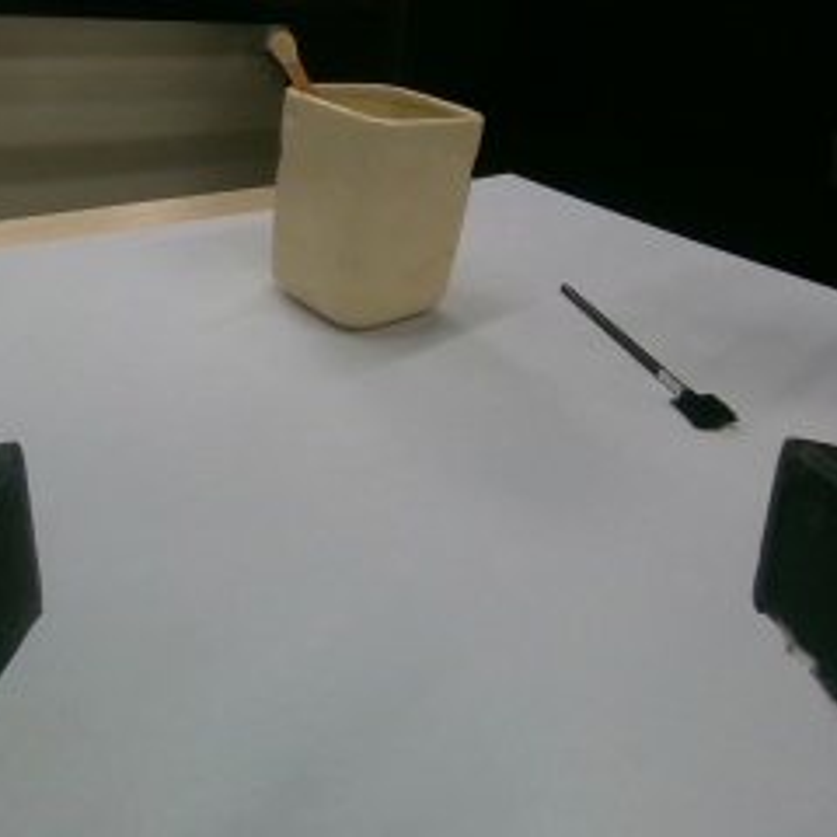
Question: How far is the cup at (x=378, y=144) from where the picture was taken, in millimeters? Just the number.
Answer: 347

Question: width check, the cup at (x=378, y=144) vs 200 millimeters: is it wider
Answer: no

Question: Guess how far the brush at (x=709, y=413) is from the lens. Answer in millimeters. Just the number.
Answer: 368

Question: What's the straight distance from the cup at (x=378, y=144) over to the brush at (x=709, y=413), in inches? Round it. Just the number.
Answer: 8

